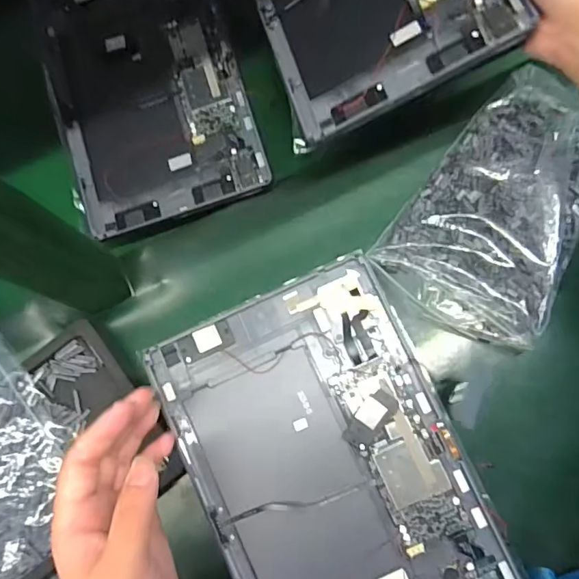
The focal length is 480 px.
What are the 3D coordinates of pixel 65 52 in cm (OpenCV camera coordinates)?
(-20.9, -21.9, 48.9)

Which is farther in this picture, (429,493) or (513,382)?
(513,382)

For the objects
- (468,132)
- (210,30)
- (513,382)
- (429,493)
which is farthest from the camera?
(210,30)

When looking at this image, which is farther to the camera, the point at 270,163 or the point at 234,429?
the point at 270,163

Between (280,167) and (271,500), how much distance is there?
0.904ft

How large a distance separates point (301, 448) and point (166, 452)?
8.7 centimetres

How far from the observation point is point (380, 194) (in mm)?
429

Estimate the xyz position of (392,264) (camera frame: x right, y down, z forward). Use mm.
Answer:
(88, -19, 411)

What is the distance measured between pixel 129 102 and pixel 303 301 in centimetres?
27.4

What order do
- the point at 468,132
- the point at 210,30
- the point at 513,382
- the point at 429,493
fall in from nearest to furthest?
the point at 429,493 < the point at 513,382 < the point at 468,132 < the point at 210,30

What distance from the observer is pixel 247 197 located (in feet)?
1.418

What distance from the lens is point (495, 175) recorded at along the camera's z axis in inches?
15.84

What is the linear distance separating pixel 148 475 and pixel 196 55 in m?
0.379

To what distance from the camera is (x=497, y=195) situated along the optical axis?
40.1cm

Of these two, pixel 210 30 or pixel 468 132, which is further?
pixel 210 30

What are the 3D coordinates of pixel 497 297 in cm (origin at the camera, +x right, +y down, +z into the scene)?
(17.4, 0.9, 39.6)

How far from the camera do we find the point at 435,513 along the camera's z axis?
29.4 centimetres

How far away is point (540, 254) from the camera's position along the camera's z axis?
0.386 m

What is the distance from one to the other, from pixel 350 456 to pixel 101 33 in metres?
0.448

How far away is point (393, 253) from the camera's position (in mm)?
413

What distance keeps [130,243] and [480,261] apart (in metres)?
0.302

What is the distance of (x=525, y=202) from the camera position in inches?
15.59

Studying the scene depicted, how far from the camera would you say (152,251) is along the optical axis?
1.423ft
